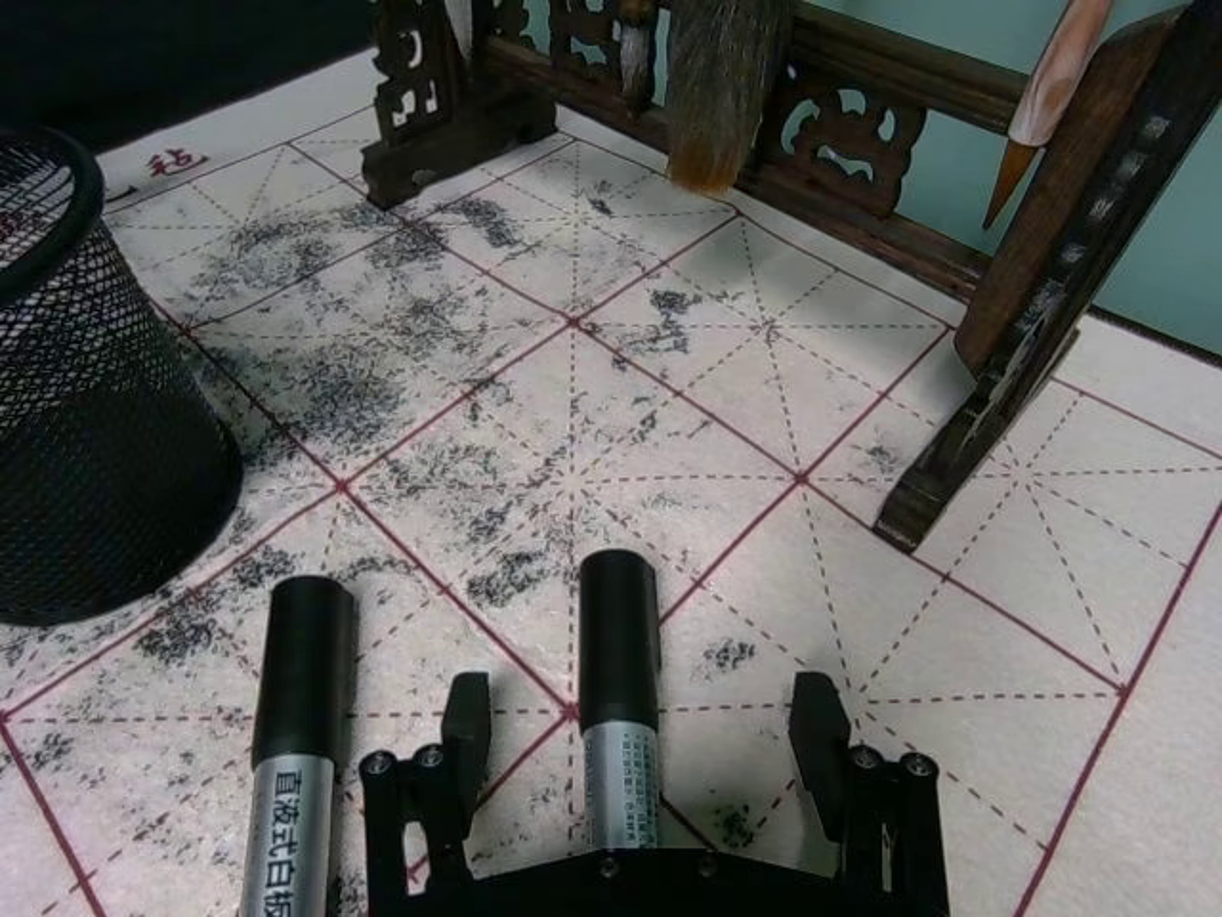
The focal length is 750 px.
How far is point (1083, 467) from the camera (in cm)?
23.7
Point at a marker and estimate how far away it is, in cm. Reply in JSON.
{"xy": [312, 625], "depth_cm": 18.4}
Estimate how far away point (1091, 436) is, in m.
0.24
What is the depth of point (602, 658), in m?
0.18
